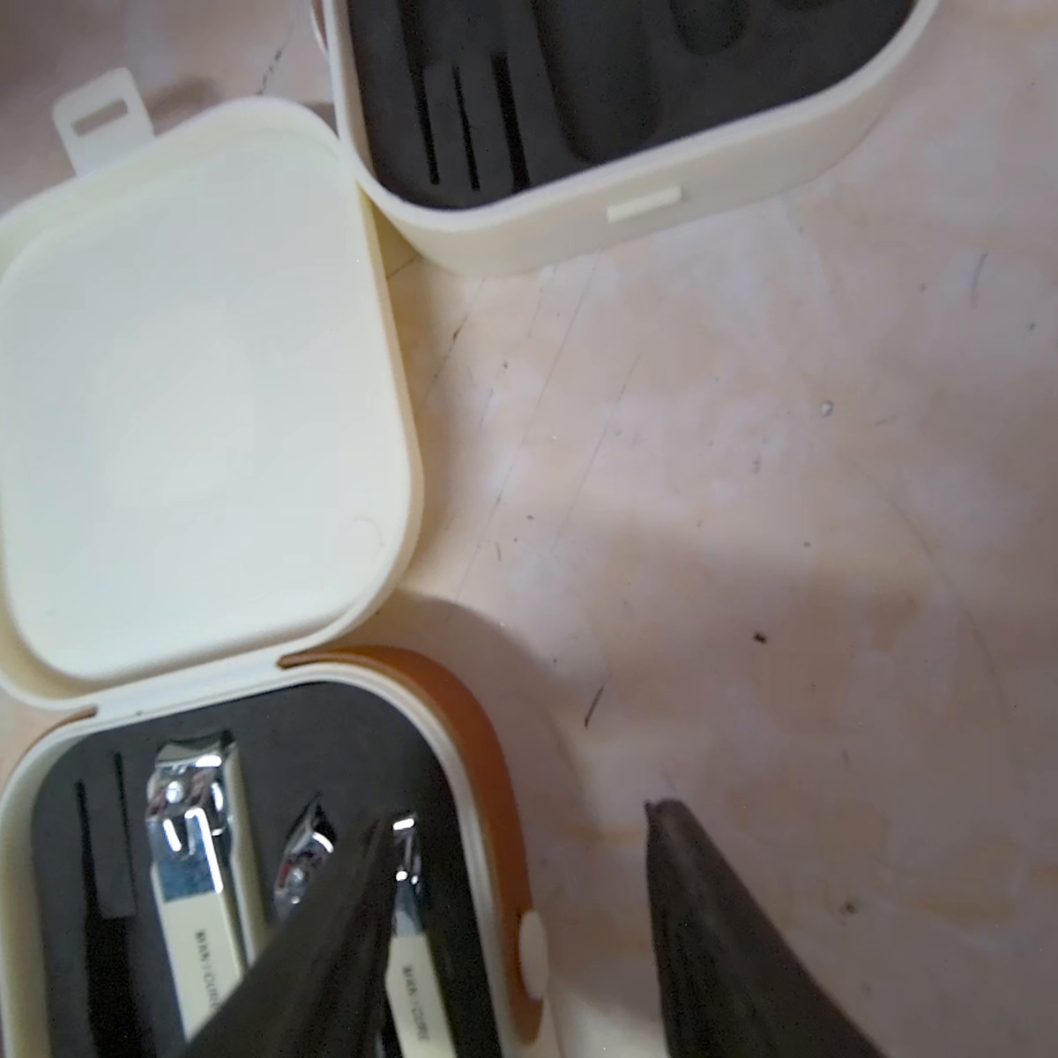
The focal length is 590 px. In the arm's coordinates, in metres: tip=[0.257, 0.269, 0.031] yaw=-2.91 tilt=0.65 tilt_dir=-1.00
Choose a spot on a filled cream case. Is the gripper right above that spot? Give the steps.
Filled cream case: pixel (202, 439)
Going straight down, the gripper lands at: (539, 816)
Error right in the picture ≈ -0.073 m
Error up in the picture ≈ 0.072 m
Picture right, in the arm's axes = (cos(yaw), sin(yaw)) = (cos(-2.91), sin(-2.91)) = (-0.973, -0.230)
Picture up, in the arm's axes = (-sin(yaw), cos(yaw)) = (0.230, -0.973)
Move = error right × picture right + error up × picture up = -0.073 × (-0.973, -0.230) + 0.072 × (0.230, -0.973) = (0.088, -0.053) m
Target = tip + move = (0.257, 0.269) + (0.088, -0.053) = (0.345, 0.216) m
Length of the move = √(0.088² + (-0.053)²) = 0.103 m
Lined up (within 0.02 m)? 0.103 ≥ 0.02, so no
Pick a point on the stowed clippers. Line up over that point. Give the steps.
Stowed clippers: pixel (193, 853)
Going straight down, the gripper lands at: (539, 816)
Error right in the picture ≈ -0.064 m
Error up in the picture ≈ -0.006 m
Picture right, in the arm's axes = (cos(yaw), sin(yaw)) = (cos(-2.91), sin(-2.91)) = (-0.973, -0.230)
Picture up, in the arm's axes = (-sin(yaw), cos(yaw)) = (0.230, -0.973)
Move = error right × picture right + error up × picture up = -0.064 × (-0.973, -0.230) + (-0.006) × (0.230, -0.973) = (0.061, 0.021) m
Target = tip + move = (0.257, 0.269) + (0.061, 0.021) = (0.318, 0.290) m
Length of the move = √(0.061² + 0.021²) = 0.065 m
Lined up before the move (within 0.02 m)? 0.065 ≥ 0.02, so no
